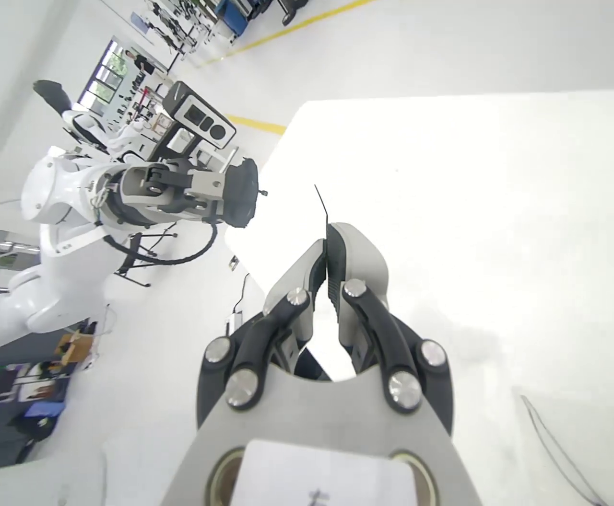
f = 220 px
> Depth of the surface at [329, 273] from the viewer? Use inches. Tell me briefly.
From the lens, the surface at [329, 273] is about 4.5in away.
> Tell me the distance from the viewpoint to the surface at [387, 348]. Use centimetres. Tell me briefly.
Looking through the camera, the surface at [387, 348] is about 6.7cm away.
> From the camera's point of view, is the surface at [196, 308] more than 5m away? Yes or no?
No.
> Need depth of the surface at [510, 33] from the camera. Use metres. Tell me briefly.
Along the camera's viewing axis, the surface at [510, 33] is 1.141m out.
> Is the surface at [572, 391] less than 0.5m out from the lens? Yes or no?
Yes.
